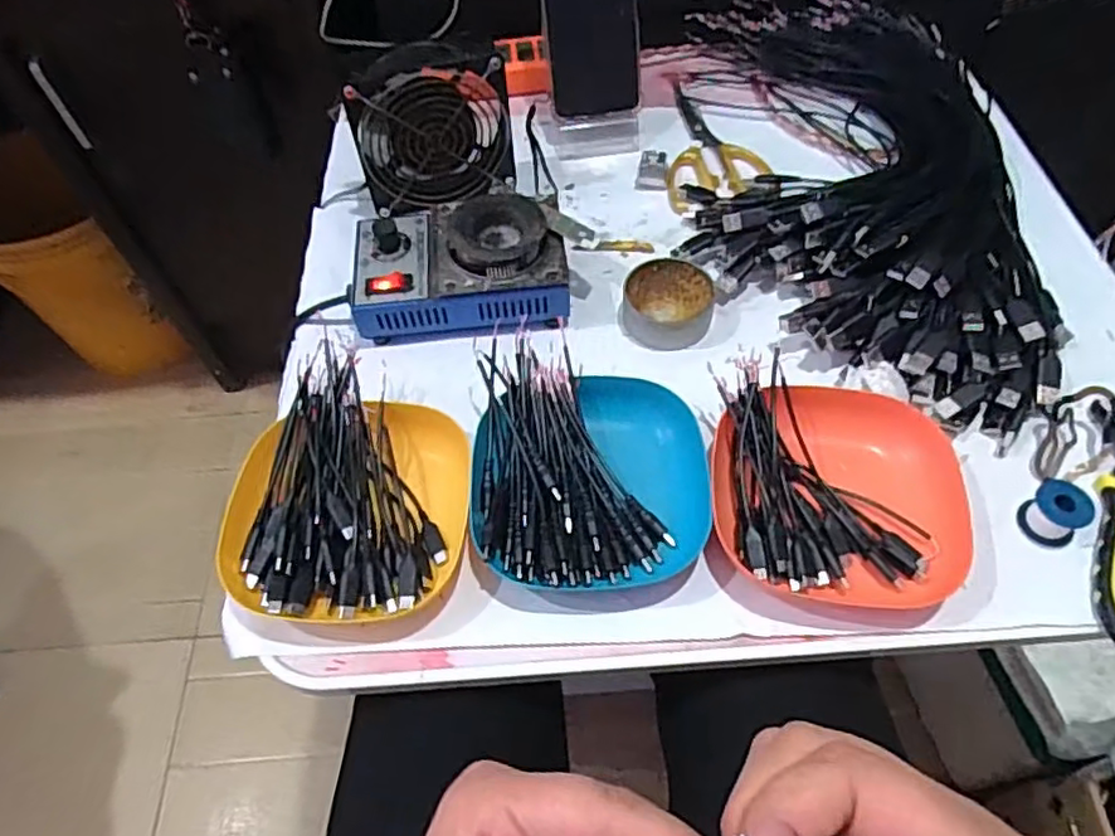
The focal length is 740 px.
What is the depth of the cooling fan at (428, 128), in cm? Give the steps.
Edge pixels: (428, 40), (428, 209)
Real span ≈ 13.1 cm
Span in the image = 209 − 40 = 169 px
Depth = focal length × real span ÷ span in the image = 740 × 13.1 ÷ 169 = 57.4 cm
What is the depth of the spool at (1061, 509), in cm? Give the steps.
Edge pixels: (1079, 487), (1030, 540)
Real span ≈ 4.2 cm
Span in the image = √((1079 − 1030)² + (540 − 487)²) = 72 px
Depth = focal length × real span ÷ span in the image = 740 × 4.2 ÷ 72 = 43.2 cm
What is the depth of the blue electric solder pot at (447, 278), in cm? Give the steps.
Edge pixels: (349, 290), (569, 268)
Real span ≈ 15.7 cm
Span in the image = √((569 − 349)² + (290 − 268)²) = 221 px
Depth = focal length × real span ÷ span in the image = 740 × 15.7 ÷ 221 = 52.6 cm
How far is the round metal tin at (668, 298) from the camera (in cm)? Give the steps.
Edge pixels: (622, 302), (715, 302)
Real span ≈ 6.7 cm
Span in the image = 715 − 622 = 93 px
Depth = focal length × real span ÷ span in the image = 740 × 6.7 ÷ 93 = 53.3 cm
